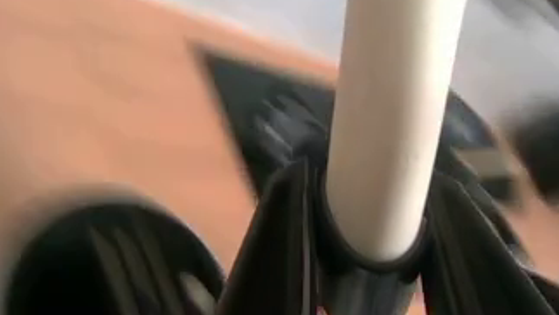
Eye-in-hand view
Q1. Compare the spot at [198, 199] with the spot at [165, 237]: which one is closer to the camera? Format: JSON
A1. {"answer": "spot at [165, 237]"}

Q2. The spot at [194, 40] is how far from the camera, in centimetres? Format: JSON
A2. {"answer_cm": 83.9}

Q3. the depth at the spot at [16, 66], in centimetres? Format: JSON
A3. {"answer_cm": 56.8}

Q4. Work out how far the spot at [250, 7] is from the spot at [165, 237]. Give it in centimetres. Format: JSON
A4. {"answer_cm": 69.1}

